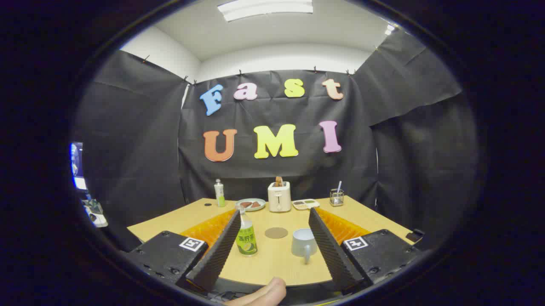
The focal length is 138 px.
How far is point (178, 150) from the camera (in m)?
1.015
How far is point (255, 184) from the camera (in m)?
1.025
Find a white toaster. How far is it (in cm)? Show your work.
Location: (279, 196)
Edges: (268, 197), (290, 196)
Span in pixels = √((290 − 268)² + (197 − 196)²) = 22 px
True span ≈ 11.9 cm
Depth = focal length × true span ÷ span in pixels = 138 × 11.9 ÷ 22 = 74.6 cm
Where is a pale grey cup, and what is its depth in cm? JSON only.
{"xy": [304, 243], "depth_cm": 29.2}
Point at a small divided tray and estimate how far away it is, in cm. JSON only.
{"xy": [305, 204], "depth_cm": 76.6}
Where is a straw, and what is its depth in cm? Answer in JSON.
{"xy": [339, 186], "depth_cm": 76.9}
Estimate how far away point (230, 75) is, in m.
1.167
